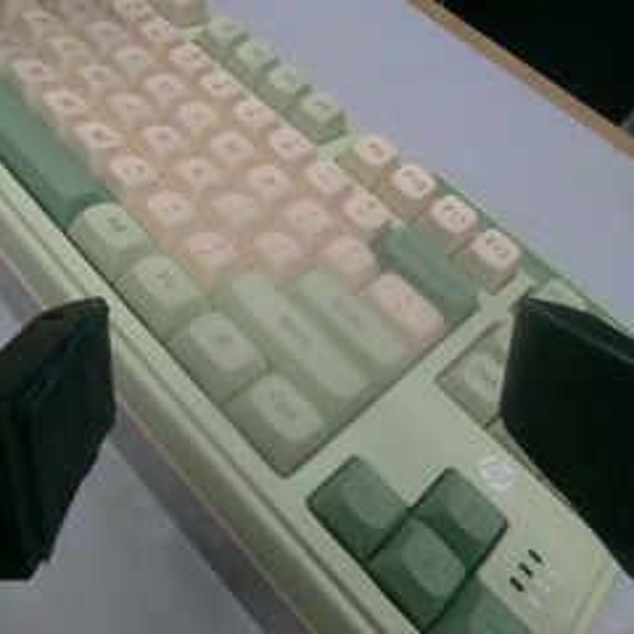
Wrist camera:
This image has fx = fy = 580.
Operator: Left or right: which way does the keyboard at (165, 173) travel to reach the green key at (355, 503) in this shot?
Robot: right
Operator: Does the green key measure less than 0.03 metres in width? True or false?
Robot: true
Operator: Considering only the vertical axis of the image, is the green key down or up from the keyboard at (165, 173)?
Robot: down
